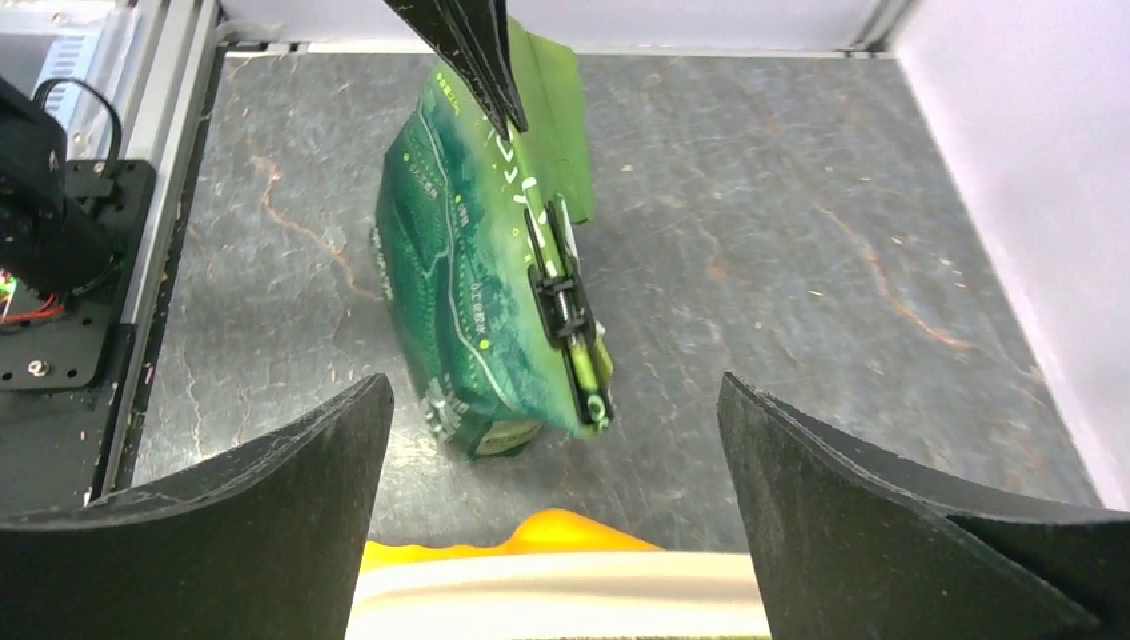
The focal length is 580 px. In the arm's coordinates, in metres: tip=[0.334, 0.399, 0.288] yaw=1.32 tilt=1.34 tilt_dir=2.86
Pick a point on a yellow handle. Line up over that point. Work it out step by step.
Yellow handle: at (555, 530)
Spot straight below the gripper: (508, 522)
Error right in the image ≈ 0.025 m
Error up in the image ≈ -0.010 m
Image right, in the arm's axes = (cos(yaw), sin(yaw)) = (cos(1.32), sin(1.32)) = (0.248, 0.969)
Image up, in the arm's axes = (-sin(yaw), cos(yaw)) = (-0.969, 0.248)
Move = error right × image right + error up × image up = 0.025 × (0.248, 0.969) + (-0.010) × (-0.969, 0.248) = (0.016, 0.022) m
Goal = tip + move = (0.334, 0.399) + (0.016, 0.022) = (0.350, 0.421) m
Distance to move = √(0.016² + 0.022²) = 0.027 m
Lined up to begin with (within 0.02 m)? 0.027 ≥ 0.02, so no
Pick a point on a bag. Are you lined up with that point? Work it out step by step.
Bag: at (484, 199)
Spot straight below the gripper: (508, 522)
Error right in the image ≈ -0.025 m
Error up in the image ≈ 0.137 m
Image right, in the arm's axes = (cos(yaw), sin(yaw)) = (cos(1.32), sin(1.32)) = (0.248, 0.969)
Image up, in the arm's axes = (-sin(yaw), cos(yaw)) = (-0.969, 0.248)
Move = error right × image right + error up × image up = -0.025 × (0.248, 0.969) + 0.137 × (-0.969, 0.248) = (-0.139, 0.010) m
Goal = tip + move = (0.334, 0.399) + (-0.139, 0.010) = (0.195, 0.409) m
Distance to move = √((-0.139)² + 0.010²) = 0.139 m
Lined up (within 0.02 m)? 0.139 ≥ 0.02, so no
